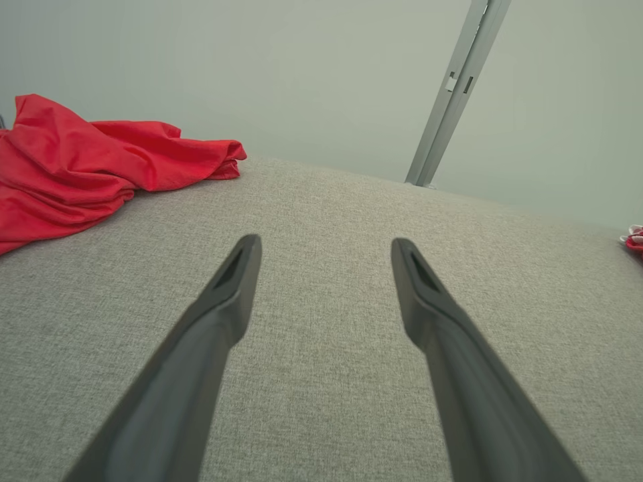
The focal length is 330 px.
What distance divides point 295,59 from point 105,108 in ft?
1.155

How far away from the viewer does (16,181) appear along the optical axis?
0.727 ft

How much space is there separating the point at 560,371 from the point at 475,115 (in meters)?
0.578

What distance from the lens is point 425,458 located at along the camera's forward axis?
177 mm

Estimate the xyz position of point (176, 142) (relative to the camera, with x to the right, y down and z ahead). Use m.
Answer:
(-0.139, -0.095, 0.306)

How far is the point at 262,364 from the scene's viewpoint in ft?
0.642

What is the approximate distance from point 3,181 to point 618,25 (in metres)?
0.939

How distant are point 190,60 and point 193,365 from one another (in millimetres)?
608

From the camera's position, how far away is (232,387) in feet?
0.599

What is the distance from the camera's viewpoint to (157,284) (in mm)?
222

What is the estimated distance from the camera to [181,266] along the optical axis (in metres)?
0.238

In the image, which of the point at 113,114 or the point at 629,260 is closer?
the point at 629,260

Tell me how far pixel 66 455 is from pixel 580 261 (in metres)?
0.473

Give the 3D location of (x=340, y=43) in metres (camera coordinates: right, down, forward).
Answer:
(0.034, -0.347, 0.559)

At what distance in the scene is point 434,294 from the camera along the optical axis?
0.087 metres

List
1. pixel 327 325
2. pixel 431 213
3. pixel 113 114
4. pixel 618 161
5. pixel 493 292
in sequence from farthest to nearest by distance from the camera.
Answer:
pixel 618 161, pixel 113 114, pixel 431 213, pixel 493 292, pixel 327 325

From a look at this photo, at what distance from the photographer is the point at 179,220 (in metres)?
0.278

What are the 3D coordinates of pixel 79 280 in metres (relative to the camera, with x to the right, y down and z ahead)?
(-0.161, 0.027, 0.211)

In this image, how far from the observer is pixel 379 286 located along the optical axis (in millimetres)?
266

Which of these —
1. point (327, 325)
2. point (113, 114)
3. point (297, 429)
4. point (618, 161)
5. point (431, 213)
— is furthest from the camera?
point (618, 161)

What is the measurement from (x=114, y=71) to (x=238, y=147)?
1.243 ft

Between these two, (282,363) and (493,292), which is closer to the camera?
(282,363)

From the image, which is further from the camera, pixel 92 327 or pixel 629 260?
pixel 629 260
